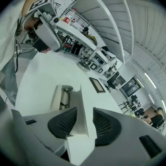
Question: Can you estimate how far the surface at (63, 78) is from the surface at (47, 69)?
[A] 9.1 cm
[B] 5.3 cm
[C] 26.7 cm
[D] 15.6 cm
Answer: [A] 9.1 cm

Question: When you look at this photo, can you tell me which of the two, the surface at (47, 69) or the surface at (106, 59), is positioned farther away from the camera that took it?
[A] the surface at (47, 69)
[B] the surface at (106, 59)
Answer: [B] the surface at (106, 59)

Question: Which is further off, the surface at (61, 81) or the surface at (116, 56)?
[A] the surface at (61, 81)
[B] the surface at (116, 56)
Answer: [B] the surface at (116, 56)

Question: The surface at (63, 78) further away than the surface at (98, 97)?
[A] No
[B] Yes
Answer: [A] No

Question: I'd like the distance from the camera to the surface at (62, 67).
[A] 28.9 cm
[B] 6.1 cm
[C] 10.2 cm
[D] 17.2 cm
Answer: [A] 28.9 cm

